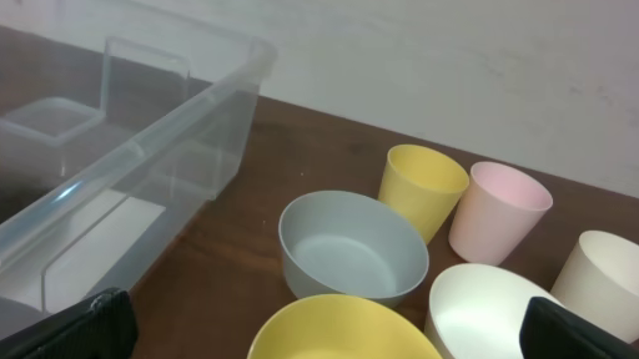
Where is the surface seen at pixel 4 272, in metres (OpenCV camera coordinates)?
(-0.114, 0.034, 0.146)

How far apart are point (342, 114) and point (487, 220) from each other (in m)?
0.31

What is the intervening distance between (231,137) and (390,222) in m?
0.16

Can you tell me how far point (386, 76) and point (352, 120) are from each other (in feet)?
0.27

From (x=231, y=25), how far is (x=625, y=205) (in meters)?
0.63

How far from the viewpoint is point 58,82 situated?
442 mm

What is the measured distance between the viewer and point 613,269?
33.2 centimetres

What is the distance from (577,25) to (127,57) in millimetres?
537

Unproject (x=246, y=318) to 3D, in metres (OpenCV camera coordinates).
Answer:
(-0.051, 0.098, 0.285)

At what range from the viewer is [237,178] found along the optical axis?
0.42m

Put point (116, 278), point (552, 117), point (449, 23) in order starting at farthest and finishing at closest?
point (552, 117) > point (449, 23) > point (116, 278)

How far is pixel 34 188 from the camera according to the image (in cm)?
34.0

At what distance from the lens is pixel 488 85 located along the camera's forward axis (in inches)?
22.20

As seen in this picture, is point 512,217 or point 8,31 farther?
point 8,31

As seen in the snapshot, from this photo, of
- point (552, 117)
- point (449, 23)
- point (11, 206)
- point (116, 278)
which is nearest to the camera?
point (116, 278)

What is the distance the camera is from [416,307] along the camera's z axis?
0.33 metres

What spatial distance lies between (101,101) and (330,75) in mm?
300

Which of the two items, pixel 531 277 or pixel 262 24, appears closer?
pixel 531 277

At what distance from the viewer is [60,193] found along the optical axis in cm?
15.7

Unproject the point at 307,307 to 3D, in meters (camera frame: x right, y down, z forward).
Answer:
(-0.007, 0.079, 0.251)

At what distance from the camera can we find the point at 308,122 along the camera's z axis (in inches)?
22.58

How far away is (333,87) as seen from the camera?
1.959ft

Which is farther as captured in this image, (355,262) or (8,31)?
(8,31)
